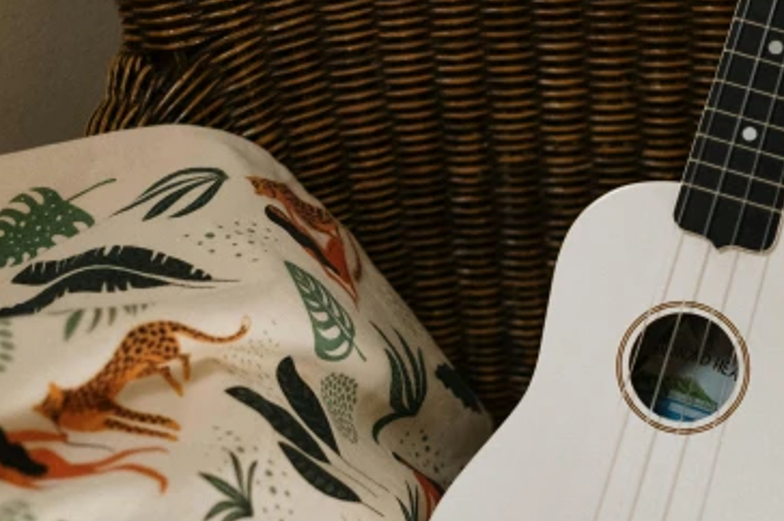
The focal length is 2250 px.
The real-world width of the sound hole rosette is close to 58 mm.
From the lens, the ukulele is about 958 mm away.
